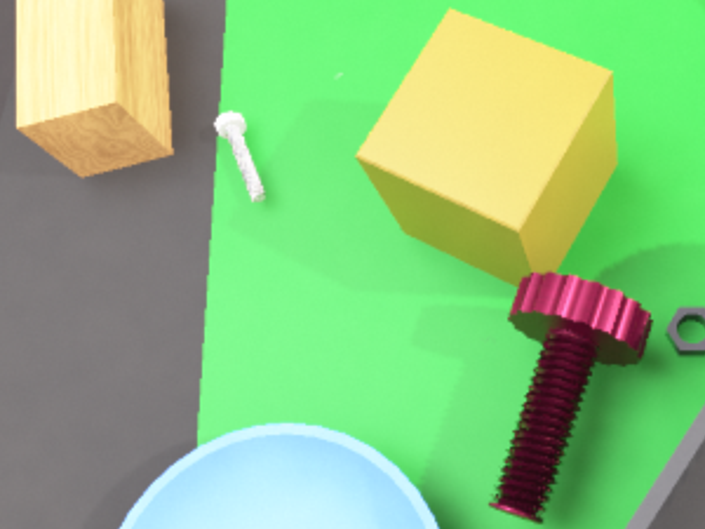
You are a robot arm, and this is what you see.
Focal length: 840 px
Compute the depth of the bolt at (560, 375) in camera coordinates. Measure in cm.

21 cm.

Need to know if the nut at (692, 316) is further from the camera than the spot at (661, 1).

No.

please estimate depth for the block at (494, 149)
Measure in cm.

22 cm.

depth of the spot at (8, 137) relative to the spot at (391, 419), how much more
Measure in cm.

9 cm.

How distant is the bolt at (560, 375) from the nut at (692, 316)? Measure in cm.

5 cm.

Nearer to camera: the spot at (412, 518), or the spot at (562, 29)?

The spot at (412, 518).

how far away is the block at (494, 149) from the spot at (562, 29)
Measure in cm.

9 cm.

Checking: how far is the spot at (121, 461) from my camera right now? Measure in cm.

27 cm.

